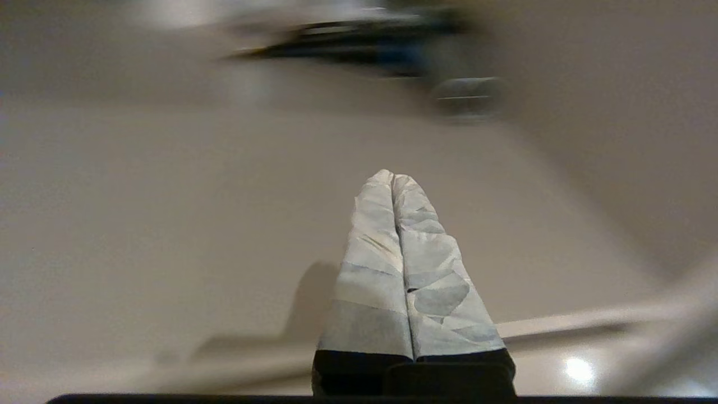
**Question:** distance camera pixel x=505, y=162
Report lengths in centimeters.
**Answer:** 41.1 cm

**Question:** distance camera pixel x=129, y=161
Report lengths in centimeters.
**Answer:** 31.9 cm

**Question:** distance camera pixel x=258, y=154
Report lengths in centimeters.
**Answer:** 35.1 cm

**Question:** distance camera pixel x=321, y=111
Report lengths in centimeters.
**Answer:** 41.2 cm

